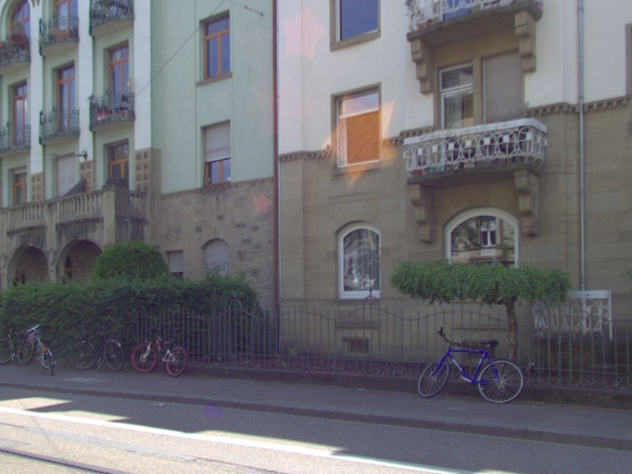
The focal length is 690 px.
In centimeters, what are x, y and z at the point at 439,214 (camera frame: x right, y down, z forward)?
(298, -50, 1767)

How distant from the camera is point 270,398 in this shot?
36.7 feet

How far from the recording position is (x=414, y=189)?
17.2 metres

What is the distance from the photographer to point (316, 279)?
19947mm

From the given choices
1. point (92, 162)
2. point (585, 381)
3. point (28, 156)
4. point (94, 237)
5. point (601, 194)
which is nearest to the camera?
point (585, 381)

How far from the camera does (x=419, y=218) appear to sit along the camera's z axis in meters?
17.4

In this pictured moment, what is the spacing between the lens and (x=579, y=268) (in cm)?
1623

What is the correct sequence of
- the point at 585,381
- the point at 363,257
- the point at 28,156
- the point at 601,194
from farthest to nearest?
1. the point at 28,156
2. the point at 363,257
3. the point at 601,194
4. the point at 585,381

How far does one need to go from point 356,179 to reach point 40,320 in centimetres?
923

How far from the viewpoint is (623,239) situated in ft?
52.1

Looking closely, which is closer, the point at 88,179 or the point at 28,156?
the point at 88,179

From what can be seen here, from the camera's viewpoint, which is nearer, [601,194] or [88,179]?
[601,194]

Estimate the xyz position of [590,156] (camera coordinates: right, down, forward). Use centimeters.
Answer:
(598, -170, 1634)

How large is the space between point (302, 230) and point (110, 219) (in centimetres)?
649

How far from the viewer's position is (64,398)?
1155cm

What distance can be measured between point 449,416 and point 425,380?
2018mm

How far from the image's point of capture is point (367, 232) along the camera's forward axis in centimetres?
1995

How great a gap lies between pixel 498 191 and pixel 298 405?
8.75 m

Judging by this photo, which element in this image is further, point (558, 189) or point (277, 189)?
point (277, 189)

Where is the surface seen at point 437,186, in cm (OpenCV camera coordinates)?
(293, -118, 1759)

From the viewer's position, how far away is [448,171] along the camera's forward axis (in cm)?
1649

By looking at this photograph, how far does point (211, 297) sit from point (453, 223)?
6.31 metres

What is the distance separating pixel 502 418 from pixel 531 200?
309 inches
